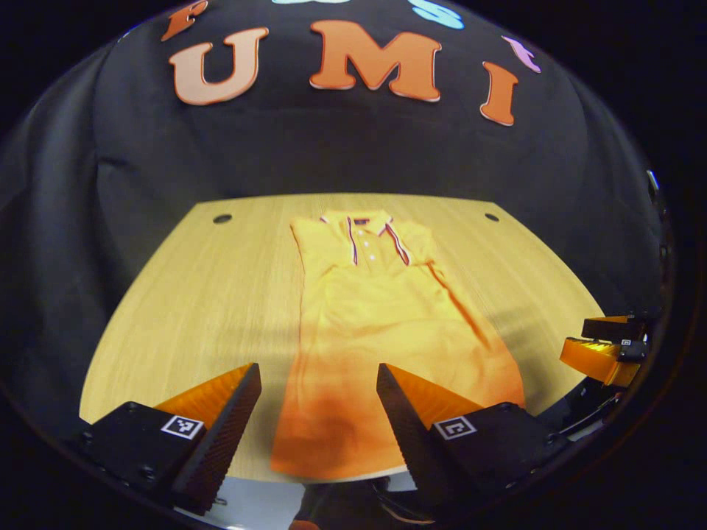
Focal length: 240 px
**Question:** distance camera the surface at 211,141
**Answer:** about 49.7 centimeters

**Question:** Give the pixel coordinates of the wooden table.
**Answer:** 200,294

